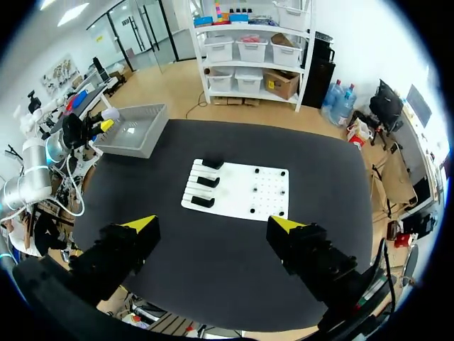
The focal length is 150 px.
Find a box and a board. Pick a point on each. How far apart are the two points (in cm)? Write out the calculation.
Box: at (135, 131), depth ≈ 61.9 cm
Board: at (241, 202), depth ≈ 39.3 cm
Difference in the image plane ≈ 52.1 cm
Depth difference = 61.9 − 39.3 = 22.6 cm
Distance = √(difference in the image plane² + depth difference²) = √(52.1² + 22.6²) = 56.8 cm
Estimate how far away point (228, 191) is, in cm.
41.4
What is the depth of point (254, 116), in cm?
161.6
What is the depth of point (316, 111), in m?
1.571
